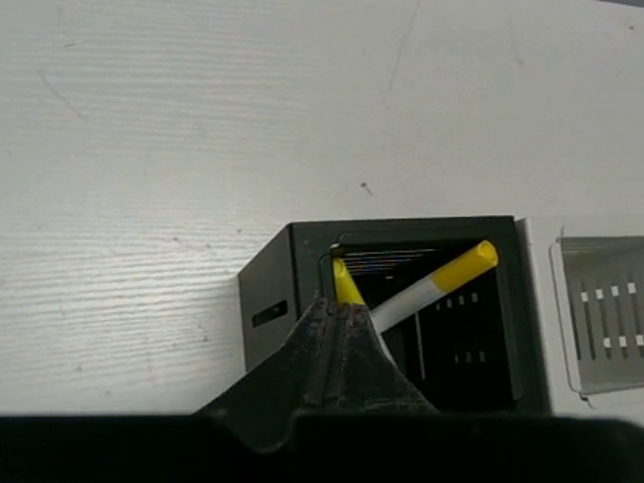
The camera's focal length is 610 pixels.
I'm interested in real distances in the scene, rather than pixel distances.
Straight-line distance, the point at (x=36, y=45) to the point at (x=126, y=73): 5.1 cm.
Along the camera's viewing axis, the point at (x=131, y=36) is 37.6 cm out.
Out of the point at (x=478, y=76) and the point at (x=36, y=45), the one further from the camera is the point at (x=478, y=76).
In the depth comparison of the point at (x=242, y=286) and the point at (x=297, y=5), the closer one is the point at (x=242, y=286).
